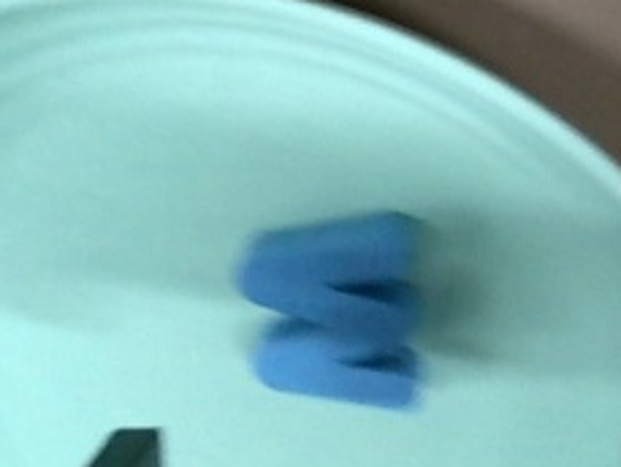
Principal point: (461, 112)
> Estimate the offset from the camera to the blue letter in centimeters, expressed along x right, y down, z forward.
-2.2, 3.5, 18.6
